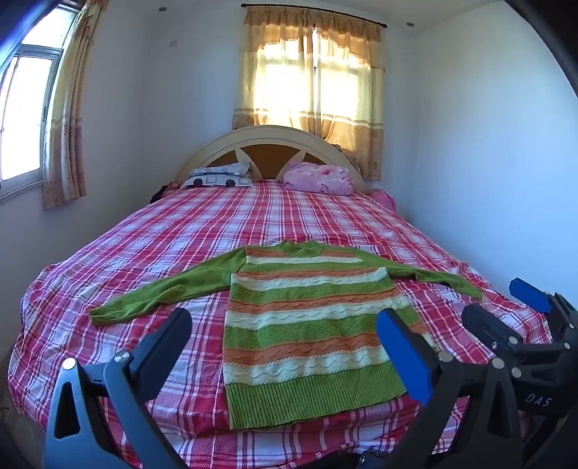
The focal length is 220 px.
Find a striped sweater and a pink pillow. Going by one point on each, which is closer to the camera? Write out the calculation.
Striped sweater: at (307, 325), depth ≈ 38.5 cm
Pink pillow: at (320, 179), depth ≈ 163.6 cm
Comparison: 38.5 < 163.6
Closer to the camera: striped sweater
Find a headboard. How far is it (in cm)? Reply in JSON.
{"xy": [267, 144], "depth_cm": 188.1}
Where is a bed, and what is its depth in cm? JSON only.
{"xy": [145, 245], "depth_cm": 66.5}
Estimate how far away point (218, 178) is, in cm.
168.3
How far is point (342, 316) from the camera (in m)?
0.403
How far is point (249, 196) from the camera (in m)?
1.382
